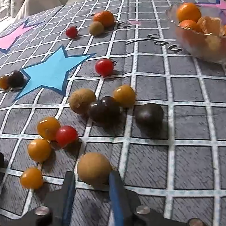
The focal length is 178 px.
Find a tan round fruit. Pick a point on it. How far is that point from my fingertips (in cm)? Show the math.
Where the fingertips would meet: pixel (93, 181), depth ≈ 12.9 cm
Tan round fruit: pixel (94, 167), depth ≈ 12.3 cm
Forward = object depth − fingertip depth = 12.3 − 12.9 = -0.6 cm
Right of the fingertips ≈ 0.1 cm
Down from the fingertips ≈ -1.2 cm
Total distance = √(forward² + right² + down²) = √((-0.6)² + 0.1² + (-1.2)²) = 1.3 cm
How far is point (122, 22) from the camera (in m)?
0.282
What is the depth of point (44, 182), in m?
0.152
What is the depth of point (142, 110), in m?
0.141
